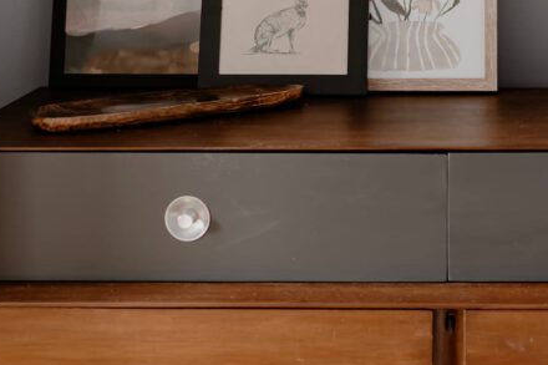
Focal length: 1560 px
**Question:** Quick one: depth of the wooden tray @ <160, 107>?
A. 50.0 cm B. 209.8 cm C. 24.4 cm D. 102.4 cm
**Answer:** B

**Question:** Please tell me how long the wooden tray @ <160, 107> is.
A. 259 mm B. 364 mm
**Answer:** B

